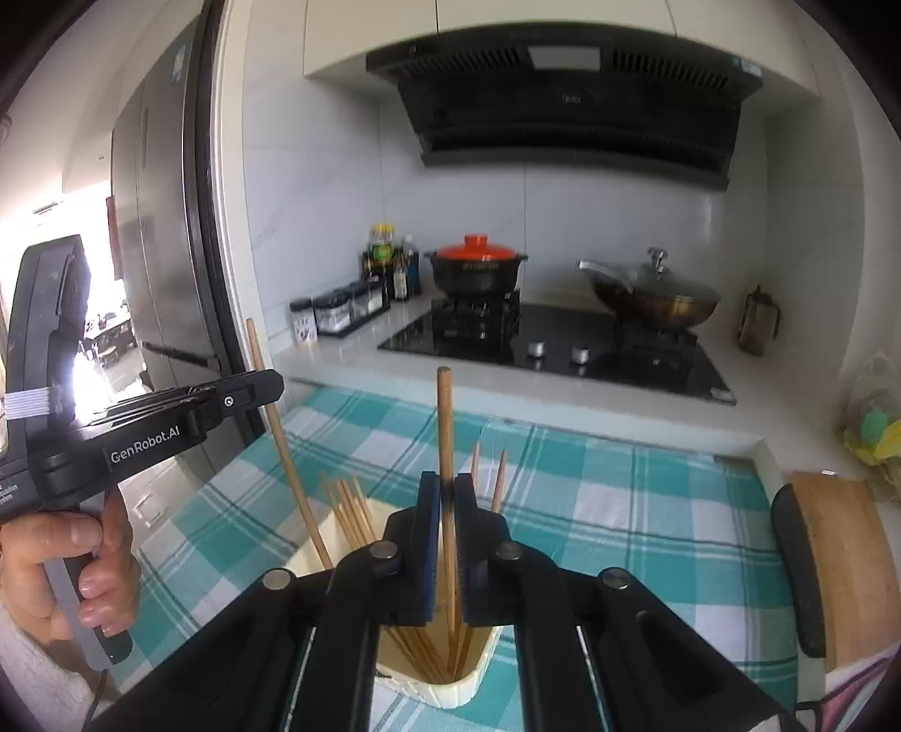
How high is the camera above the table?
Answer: 35.1 cm
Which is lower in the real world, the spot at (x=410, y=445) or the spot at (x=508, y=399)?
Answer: the spot at (x=410, y=445)
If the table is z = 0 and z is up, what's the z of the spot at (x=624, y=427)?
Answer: 3.0 cm
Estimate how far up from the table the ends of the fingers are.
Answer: 25.3 cm
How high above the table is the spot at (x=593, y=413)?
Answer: 4.5 cm
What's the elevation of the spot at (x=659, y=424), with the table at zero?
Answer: 4.7 cm
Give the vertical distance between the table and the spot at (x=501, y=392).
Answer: 5.1 cm
